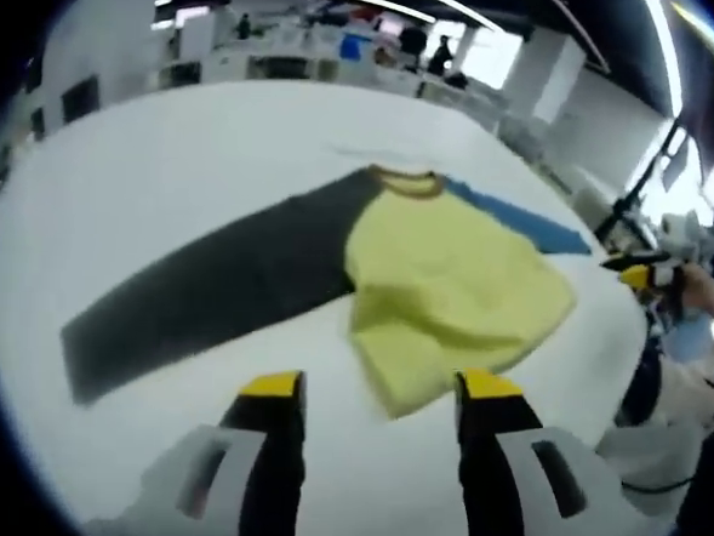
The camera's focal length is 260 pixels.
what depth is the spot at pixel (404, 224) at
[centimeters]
Somewhere near 31.5 cm.
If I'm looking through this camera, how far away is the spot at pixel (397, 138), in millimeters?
It's about 515 mm away.
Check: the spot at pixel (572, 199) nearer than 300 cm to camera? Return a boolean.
true
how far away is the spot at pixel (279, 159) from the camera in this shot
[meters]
Looks like 0.360 m.
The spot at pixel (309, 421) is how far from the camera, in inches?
Somewhere near 6.3 in.
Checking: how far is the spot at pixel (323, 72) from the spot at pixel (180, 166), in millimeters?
Approximately 2598 mm.
